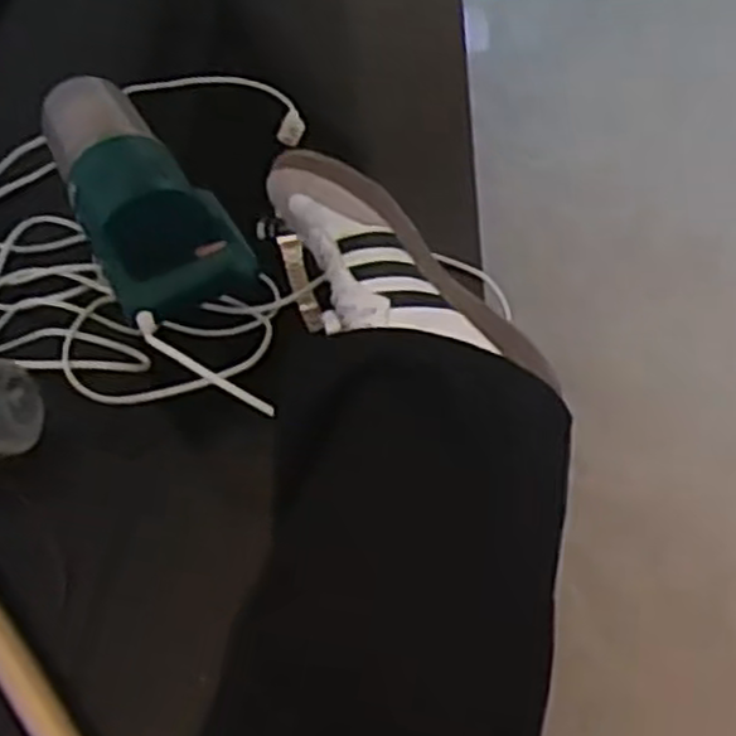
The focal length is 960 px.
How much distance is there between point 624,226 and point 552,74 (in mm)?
582

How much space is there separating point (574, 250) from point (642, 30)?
0.879m

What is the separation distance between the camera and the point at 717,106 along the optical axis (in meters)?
2.222

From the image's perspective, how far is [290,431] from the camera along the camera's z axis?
0.633 m

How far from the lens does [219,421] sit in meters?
0.854

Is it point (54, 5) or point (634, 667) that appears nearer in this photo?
point (634, 667)

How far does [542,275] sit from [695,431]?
37.1cm

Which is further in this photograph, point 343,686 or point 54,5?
point 54,5

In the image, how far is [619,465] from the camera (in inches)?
60.43

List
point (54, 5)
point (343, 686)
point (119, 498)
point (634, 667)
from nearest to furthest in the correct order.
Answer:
point (343, 686), point (119, 498), point (634, 667), point (54, 5)

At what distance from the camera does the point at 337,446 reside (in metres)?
0.621

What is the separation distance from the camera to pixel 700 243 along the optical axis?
69.00 inches

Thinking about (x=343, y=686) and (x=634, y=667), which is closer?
(x=343, y=686)

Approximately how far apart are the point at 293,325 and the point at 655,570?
880 mm

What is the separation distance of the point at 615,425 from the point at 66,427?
3.404ft

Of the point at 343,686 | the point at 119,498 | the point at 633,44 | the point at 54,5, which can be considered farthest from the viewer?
the point at 633,44

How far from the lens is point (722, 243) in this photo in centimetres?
175.4

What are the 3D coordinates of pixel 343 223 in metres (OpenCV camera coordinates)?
(-0.018, -0.104, 0.697)

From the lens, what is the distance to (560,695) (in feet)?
3.910

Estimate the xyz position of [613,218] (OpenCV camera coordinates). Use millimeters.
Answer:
(459, -280, 1781)

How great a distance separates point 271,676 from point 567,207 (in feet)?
4.654

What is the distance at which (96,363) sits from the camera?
761mm

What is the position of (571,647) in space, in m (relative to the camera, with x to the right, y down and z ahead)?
(0.264, 0.362, 1.238)
